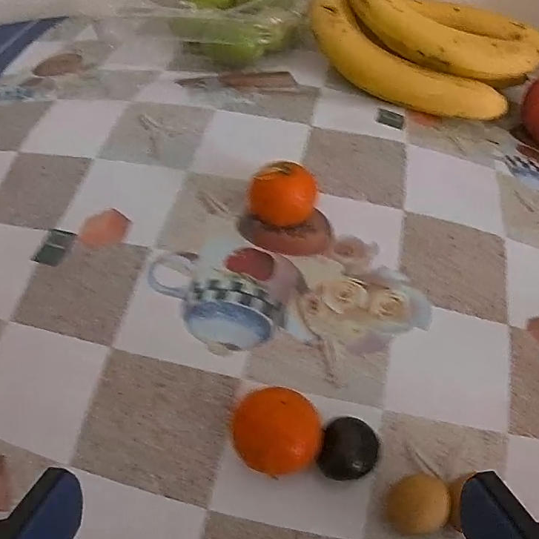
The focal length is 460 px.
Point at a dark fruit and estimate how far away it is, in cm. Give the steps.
Position in the image: (348, 447)
Edges: (341, 481), (357, 418)
Size in pixels = √((357 − 341)² + (481 − 418)²) = 65 px
True size ≈ 2.7 cm
Depth = focal length × true size ÷ size in pixels = 460 × 2.7 ÷ 65 = 19.1 cm
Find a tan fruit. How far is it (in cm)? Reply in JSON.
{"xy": [419, 504], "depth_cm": 16.7}
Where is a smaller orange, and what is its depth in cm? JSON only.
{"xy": [283, 193], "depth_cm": 22.8}
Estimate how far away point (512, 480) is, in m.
0.19
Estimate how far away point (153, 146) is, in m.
0.28
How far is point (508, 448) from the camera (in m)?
0.20
